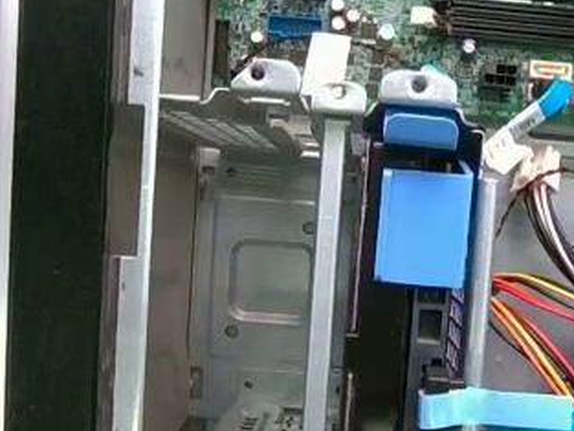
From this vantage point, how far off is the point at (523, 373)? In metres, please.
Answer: Roughly 0.309m from the viewpoint.
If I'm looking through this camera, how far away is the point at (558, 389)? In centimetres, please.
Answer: 23.7cm from the camera.
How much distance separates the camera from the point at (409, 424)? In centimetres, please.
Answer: The camera is 16.8cm from the point at (409, 424).
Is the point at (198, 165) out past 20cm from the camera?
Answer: Yes
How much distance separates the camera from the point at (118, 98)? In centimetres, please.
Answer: The depth is 15.7cm.
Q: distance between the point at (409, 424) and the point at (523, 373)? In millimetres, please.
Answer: Roughly 162mm.
